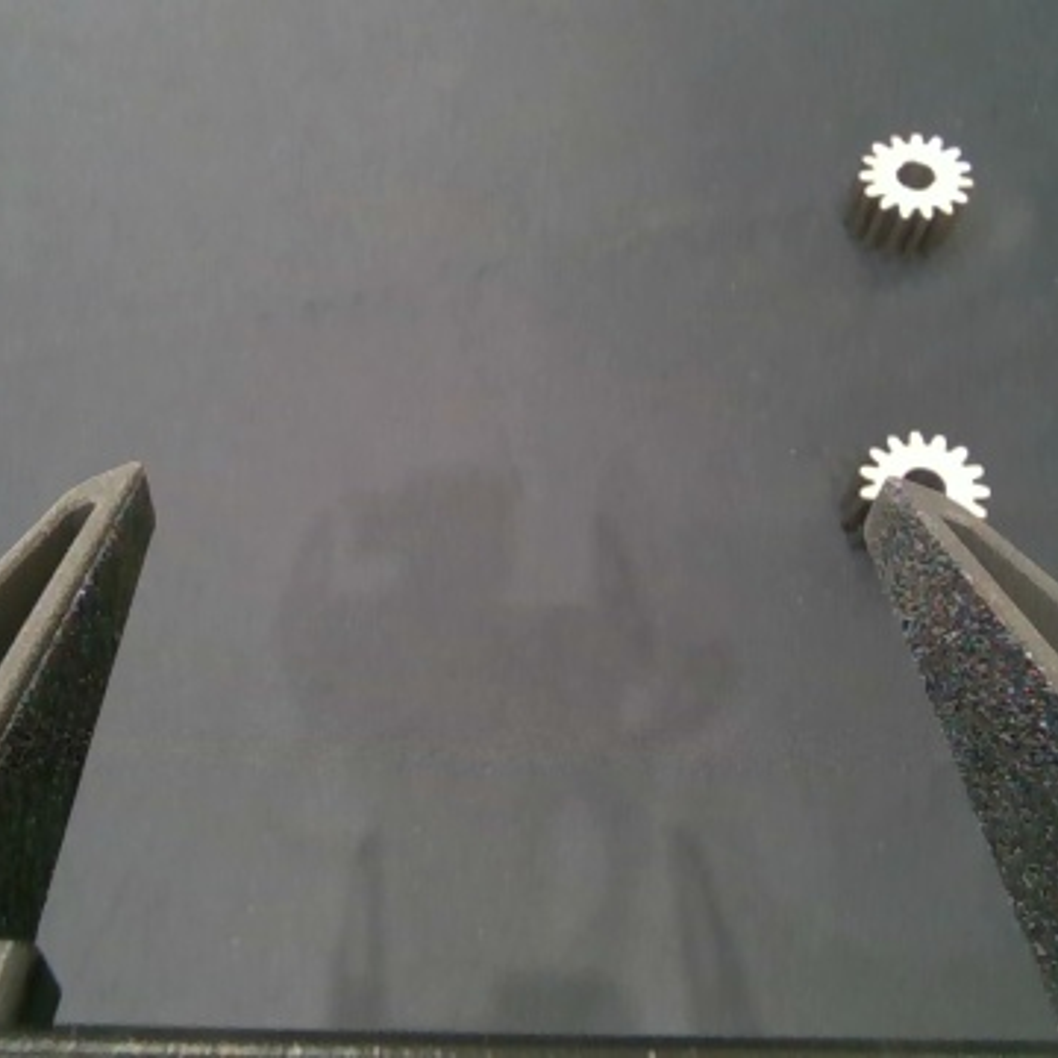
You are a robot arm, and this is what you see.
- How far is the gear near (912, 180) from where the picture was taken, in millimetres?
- about 381 millimetres
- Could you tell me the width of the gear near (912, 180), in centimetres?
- about 4 centimetres
